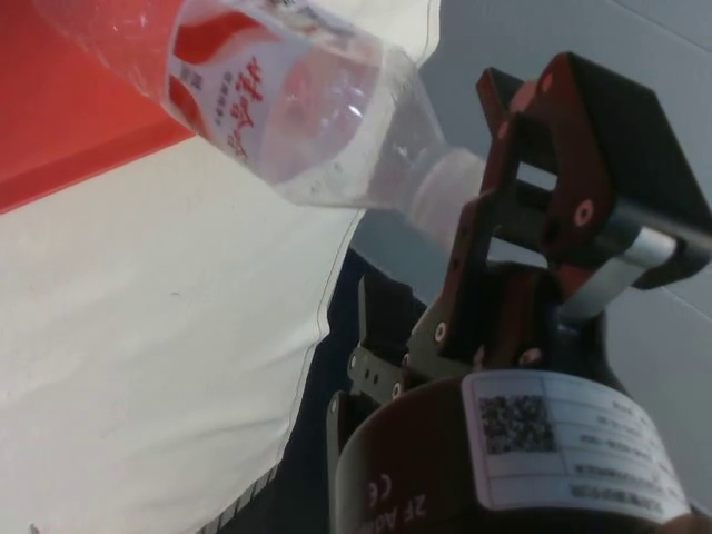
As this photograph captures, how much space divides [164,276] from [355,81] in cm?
35.6

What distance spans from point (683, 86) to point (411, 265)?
2.479 feet

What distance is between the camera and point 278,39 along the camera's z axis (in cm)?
22.4

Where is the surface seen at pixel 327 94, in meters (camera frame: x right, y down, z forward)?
(-0.010, -0.060, 0.219)

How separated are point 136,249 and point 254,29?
293 mm

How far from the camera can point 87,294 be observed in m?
0.472

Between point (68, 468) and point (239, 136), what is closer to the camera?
point (239, 136)

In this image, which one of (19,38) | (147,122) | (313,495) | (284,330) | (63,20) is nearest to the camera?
(63,20)

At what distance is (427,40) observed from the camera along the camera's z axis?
2.065 ft

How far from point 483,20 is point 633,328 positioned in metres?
0.589

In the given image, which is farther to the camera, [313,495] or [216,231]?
[313,495]

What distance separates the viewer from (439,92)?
1.207m

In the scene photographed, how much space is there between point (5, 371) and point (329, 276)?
0.429 metres

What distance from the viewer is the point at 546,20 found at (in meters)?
1.014

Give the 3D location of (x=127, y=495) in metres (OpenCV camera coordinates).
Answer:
(-0.251, 0.235, 0.742)

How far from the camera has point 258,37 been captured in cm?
22.6

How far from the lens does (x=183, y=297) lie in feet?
1.896

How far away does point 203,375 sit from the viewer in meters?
0.707

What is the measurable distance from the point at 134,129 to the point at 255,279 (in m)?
0.280

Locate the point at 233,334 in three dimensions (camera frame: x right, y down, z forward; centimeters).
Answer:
(-13.0, 5.7, 70.6)

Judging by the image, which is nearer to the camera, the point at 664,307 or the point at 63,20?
the point at 63,20

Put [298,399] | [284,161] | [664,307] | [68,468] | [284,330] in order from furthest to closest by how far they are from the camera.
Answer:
[664,307], [298,399], [284,330], [68,468], [284,161]

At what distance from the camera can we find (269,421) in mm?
990
